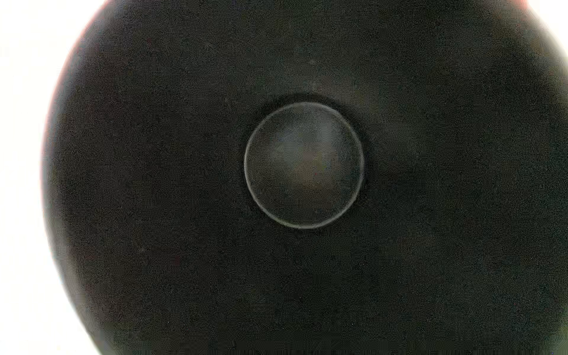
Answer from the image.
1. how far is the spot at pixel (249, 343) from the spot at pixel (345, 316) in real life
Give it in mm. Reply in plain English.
Looks like 39 mm.
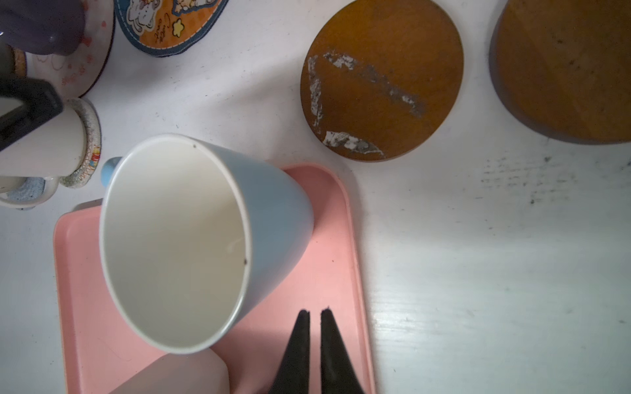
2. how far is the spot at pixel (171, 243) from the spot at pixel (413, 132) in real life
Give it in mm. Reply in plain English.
Looks like 162 mm.
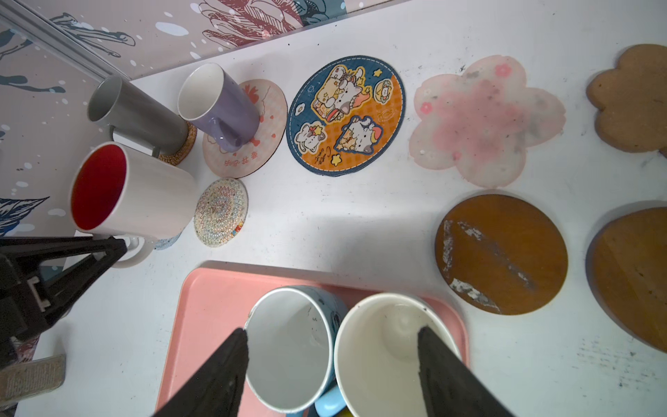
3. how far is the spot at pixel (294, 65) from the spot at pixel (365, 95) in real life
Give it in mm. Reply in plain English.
Looks like 153 mm.
